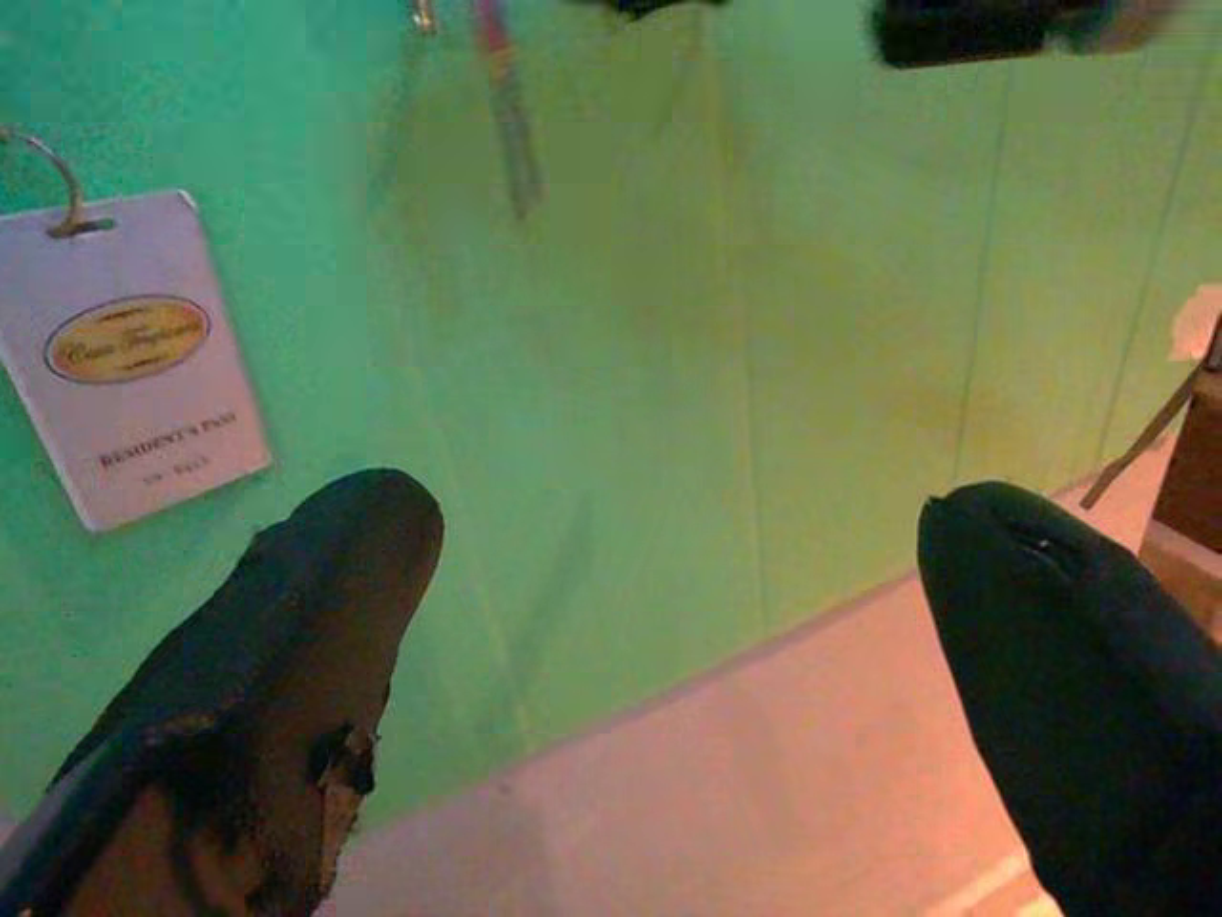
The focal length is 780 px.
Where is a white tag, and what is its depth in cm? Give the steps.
Location: (117, 335)
Edges: (83, 233), (166, 505)
Size in the image = sqrt((166 - 83)^2 + (505 - 233)^2) = 284 px
True size ≈ 8.1 cm
Depth = focal length * true size / size in the image = 780 * 8.1 / 284 = 22.2 cm
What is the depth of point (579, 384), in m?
0.284
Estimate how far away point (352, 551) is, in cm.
7.6
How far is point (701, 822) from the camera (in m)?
0.477
